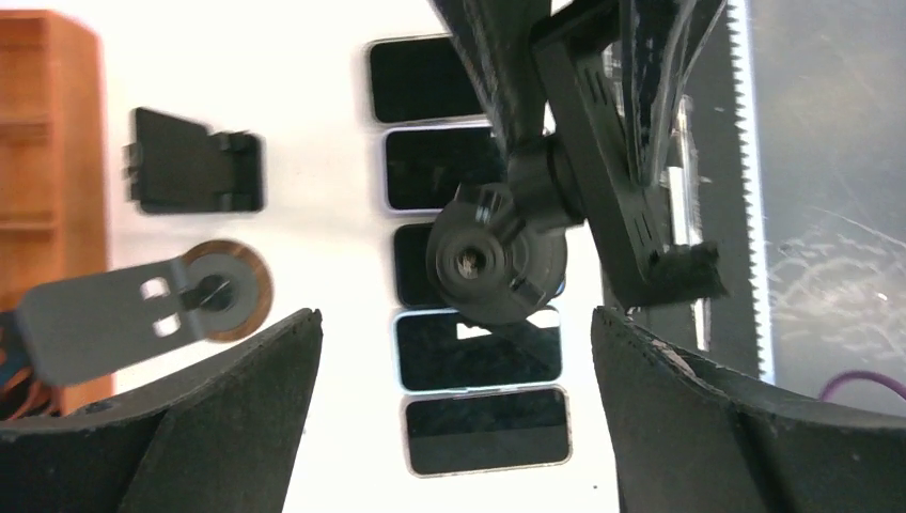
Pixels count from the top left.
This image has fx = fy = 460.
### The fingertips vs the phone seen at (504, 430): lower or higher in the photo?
higher

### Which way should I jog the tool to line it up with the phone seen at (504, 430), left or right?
right

